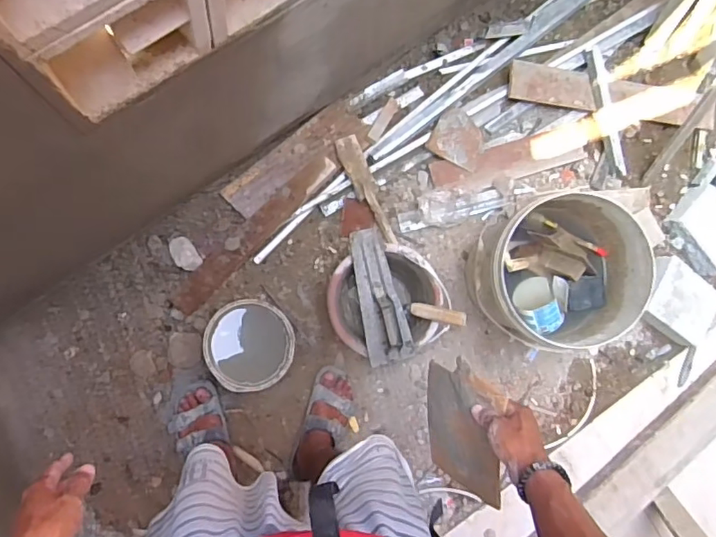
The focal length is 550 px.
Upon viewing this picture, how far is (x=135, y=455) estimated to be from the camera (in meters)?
1.19

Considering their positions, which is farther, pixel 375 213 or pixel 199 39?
pixel 375 213

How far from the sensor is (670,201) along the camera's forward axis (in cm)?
142.6

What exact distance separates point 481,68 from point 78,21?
105.1 centimetres

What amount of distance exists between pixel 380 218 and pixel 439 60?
42.9 centimetres

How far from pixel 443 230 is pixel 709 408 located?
0.80 metres

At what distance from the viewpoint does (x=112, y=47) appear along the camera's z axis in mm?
627

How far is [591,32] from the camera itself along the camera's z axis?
1.36 m

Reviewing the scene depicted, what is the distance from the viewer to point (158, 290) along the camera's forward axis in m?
1.21

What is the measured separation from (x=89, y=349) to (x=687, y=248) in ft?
4.85

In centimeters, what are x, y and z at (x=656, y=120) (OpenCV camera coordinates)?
(77.6, -38.4, 141.0)

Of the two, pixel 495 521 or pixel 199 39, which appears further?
pixel 495 521

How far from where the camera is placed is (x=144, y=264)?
3.956ft

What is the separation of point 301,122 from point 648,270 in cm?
79.6

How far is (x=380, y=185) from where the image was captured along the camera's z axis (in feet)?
4.31

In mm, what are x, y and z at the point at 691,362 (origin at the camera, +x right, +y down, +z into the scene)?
(871, 245, 1417)

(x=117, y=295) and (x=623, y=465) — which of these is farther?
(x=623, y=465)

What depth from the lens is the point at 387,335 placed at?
113.0 centimetres

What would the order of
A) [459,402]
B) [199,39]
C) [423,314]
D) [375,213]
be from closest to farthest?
[199,39]
[459,402]
[423,314]
[375,213]

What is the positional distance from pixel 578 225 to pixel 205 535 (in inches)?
38.55

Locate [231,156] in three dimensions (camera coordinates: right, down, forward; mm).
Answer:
(-266, -235, 1152)

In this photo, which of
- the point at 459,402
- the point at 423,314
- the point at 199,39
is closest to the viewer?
the point at 199,39

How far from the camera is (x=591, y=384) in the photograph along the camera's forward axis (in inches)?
54.52
